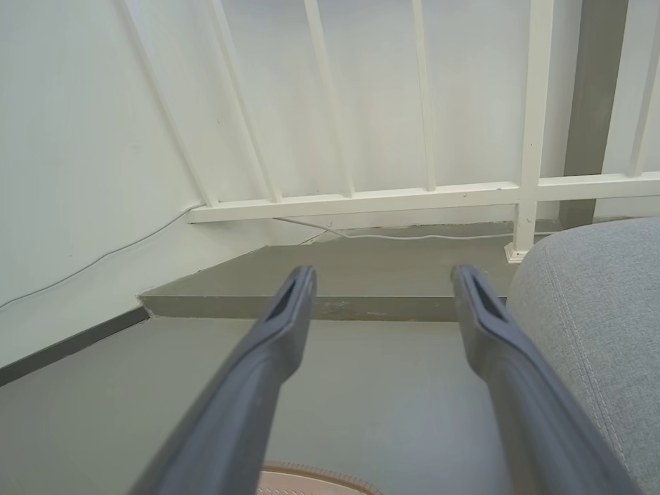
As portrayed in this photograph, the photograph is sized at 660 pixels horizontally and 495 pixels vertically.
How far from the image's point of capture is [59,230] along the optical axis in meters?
0.867

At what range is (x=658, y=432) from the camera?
0.177m

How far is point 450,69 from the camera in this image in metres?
0.818

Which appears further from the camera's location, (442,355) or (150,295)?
(150,295)

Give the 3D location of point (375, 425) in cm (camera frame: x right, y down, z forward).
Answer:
(7.9, 31.0, 58.6)

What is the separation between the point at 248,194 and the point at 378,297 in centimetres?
52.2

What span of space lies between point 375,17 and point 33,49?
0.736 m

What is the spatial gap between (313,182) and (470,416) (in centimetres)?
78.3

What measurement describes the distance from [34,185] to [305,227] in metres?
0.656

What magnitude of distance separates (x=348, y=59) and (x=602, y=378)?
88.7 cm

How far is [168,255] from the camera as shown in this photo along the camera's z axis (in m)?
1.009

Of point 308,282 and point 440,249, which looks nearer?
point 308,282

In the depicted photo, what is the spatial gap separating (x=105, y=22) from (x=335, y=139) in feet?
1.827

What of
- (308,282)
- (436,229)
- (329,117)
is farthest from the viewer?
(436,229)

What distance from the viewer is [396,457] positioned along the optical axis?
0.530 meters

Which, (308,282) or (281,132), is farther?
(281,132)

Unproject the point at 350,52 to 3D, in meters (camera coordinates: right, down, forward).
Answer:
(0.053, -0.500, 0.868)

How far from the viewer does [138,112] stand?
852 millimetres

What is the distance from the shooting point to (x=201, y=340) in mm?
903

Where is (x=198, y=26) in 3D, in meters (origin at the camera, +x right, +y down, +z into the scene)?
(-0.313, -0.528, 0.839)

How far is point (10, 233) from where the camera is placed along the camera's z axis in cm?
82.4

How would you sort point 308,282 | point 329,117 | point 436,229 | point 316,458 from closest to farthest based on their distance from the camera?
point 308,282 → point 316,458 → point 329,117 → point 436,229

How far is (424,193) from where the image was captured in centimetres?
74.9
